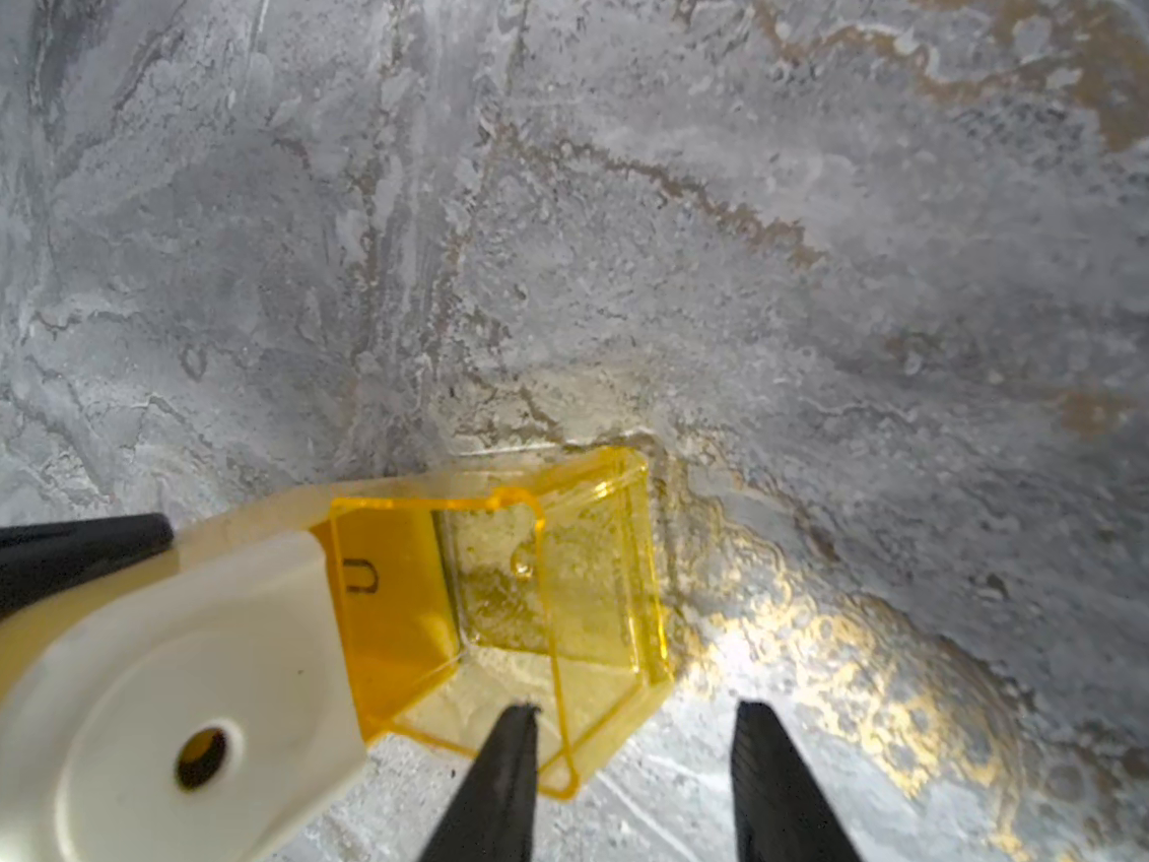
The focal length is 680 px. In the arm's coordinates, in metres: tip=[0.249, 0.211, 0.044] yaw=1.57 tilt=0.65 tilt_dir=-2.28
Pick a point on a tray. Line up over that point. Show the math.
Tray: pixel (560, 593)
Spot straight below the gripper: (744, 638)
Offset right in the image: about -0.032 m
Offset up in the image: about 0.006 m
Image right, in the arm's axes = (cos(yaw), sin(yaw)) = (cos(1.57), sin(1.57)) = (0.001, 1.000)
Image up, in the arm's axes = (-sin(yaw), cos(yaw)) = (-1.000, 0.001)
Move = offset right * image right + offset up * image up = -0.032 * (0.001, 1.000) + 0.006 * (-1.000, 0.001) = (-0.006, -0.032) m
Goal = tip + move = (0.249, 0.211) + (-0.006, -0.032) = (0.243, 0.179) m
Distance to move = sqrt((-0.006)^2 + (-0.032)^2) = 0.033 m
Lined up to begin with (within 0.02 m)? 0.033 >= 0.02, so no
